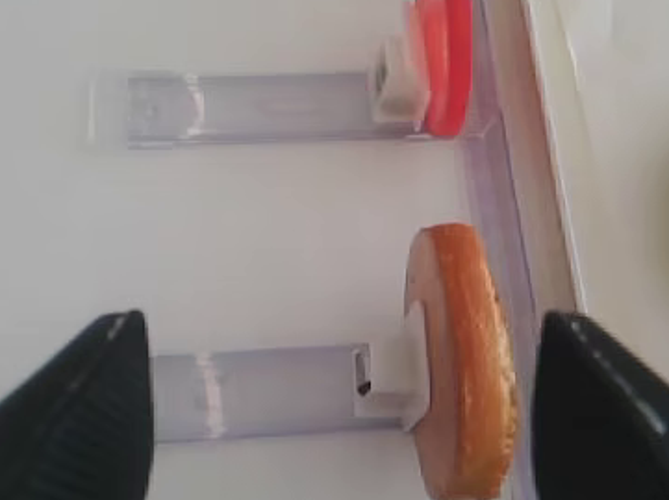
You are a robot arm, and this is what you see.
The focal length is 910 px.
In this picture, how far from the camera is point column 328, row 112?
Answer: 0.409 m.
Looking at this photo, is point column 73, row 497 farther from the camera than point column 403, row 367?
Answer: No.
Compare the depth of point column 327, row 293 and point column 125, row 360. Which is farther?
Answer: Point column 327, row 293.
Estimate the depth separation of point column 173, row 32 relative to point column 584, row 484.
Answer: 0.312 m.
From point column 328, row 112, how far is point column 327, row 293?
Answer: 0.085 m.
